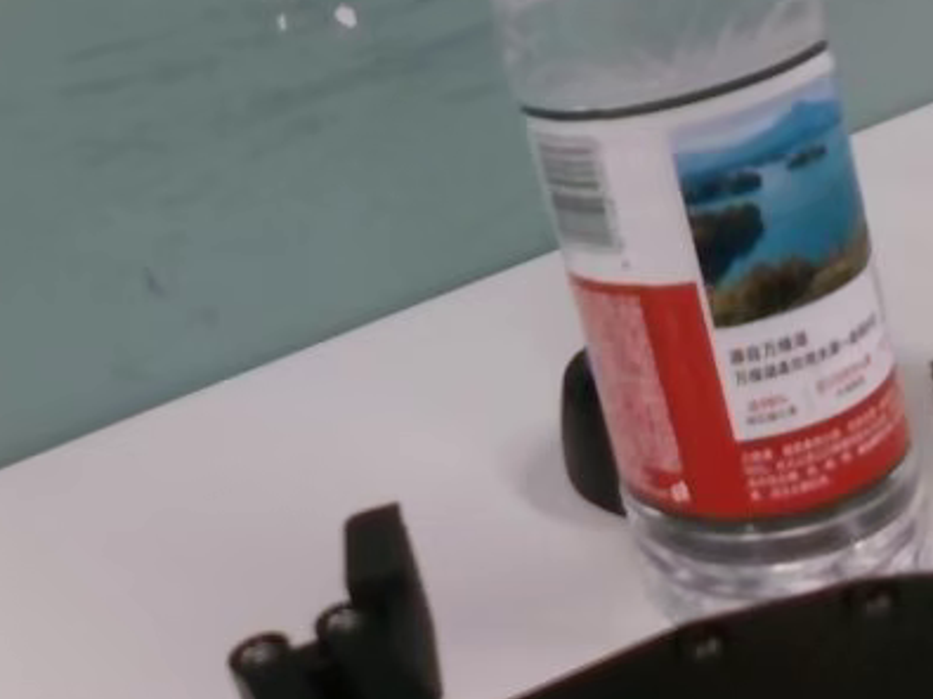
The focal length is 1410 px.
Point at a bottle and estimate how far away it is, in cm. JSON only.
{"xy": [660, 27], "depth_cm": 26.5}
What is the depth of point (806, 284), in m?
0.276
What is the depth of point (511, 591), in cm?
36.1
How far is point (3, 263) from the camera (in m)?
0.532
